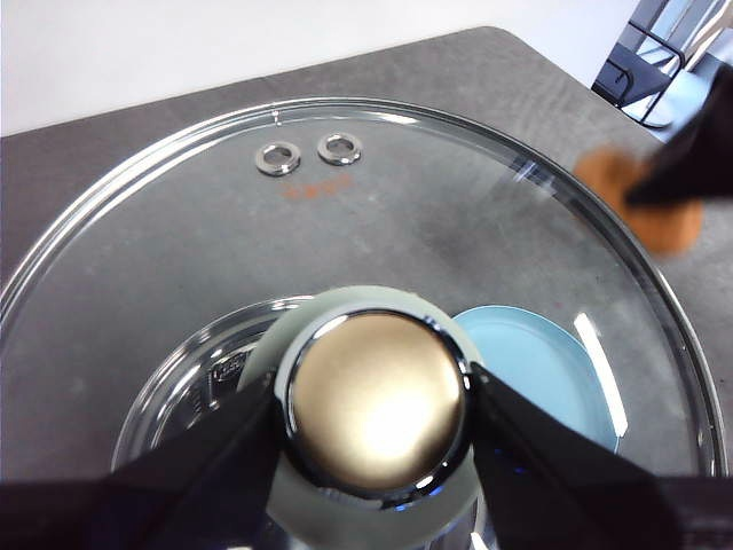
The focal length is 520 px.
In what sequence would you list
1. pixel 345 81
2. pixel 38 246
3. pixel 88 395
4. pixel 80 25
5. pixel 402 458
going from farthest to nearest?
pixel 345 81 → pixel 80 25 → pixel 88 395 → pixel 38 246 → pixel 402 458

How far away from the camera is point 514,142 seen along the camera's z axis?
0.238 meters

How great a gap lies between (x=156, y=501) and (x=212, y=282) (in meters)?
0.494

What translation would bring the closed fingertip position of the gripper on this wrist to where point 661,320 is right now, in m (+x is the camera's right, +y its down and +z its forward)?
(0.109, -0.010, 0.066)

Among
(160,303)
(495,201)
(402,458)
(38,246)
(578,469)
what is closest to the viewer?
(578,469)

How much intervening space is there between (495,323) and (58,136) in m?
0.569

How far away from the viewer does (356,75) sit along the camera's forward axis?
85.8cm

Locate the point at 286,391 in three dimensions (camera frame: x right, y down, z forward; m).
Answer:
(-0.019, 0.025, 0.113)

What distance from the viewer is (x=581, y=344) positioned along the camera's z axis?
59.6 cm

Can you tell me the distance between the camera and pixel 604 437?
514mm

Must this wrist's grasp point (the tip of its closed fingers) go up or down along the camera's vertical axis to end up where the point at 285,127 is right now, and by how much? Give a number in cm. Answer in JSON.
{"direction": "up", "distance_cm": 10.2}

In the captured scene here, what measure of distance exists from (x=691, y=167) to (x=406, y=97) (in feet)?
2.077

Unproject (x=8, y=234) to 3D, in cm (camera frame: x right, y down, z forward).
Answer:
(-37.9, -4.3, 54.0)

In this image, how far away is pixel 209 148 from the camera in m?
0.238

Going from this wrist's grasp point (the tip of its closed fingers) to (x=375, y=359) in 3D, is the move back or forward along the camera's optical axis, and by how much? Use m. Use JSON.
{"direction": "back", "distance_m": 0.021}

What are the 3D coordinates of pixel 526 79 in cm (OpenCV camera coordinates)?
(27.6, -35.8, 95.4)

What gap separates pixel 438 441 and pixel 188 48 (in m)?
0.721

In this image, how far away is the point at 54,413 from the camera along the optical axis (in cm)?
44.0

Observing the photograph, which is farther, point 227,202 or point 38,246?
point 227,202

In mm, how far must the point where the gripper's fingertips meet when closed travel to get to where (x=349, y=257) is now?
474

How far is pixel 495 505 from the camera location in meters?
0.104

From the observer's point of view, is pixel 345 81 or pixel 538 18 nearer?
pixel 345 81

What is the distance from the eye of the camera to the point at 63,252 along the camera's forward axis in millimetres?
197

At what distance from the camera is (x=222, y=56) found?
0.735 metres

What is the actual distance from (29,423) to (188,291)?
0.567 feet

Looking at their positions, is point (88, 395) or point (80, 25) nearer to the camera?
point (88, 395)

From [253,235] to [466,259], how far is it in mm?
257
